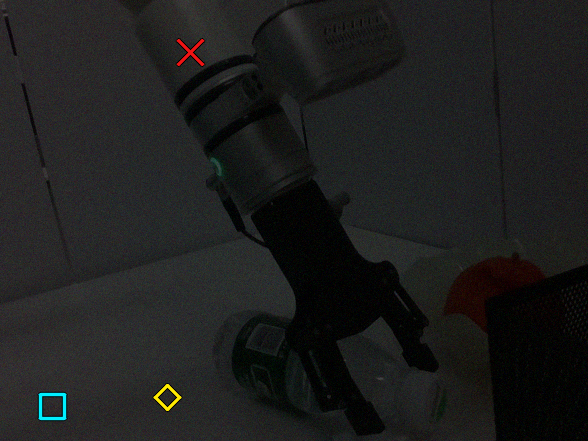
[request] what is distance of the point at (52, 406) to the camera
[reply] 455 mm
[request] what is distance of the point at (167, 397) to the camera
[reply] 442 mm
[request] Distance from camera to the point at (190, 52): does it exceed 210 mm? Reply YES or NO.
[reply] YES
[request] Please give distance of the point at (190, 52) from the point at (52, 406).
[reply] 321 mm
